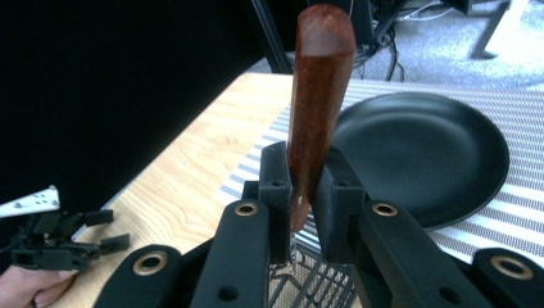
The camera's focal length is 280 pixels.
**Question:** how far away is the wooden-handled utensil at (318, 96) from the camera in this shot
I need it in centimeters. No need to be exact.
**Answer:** 6 centimeters

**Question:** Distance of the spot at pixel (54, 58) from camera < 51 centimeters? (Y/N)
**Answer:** N

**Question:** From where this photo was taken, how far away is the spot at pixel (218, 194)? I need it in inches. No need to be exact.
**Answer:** 17 inches

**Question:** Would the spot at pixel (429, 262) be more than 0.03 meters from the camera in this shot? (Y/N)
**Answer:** Y

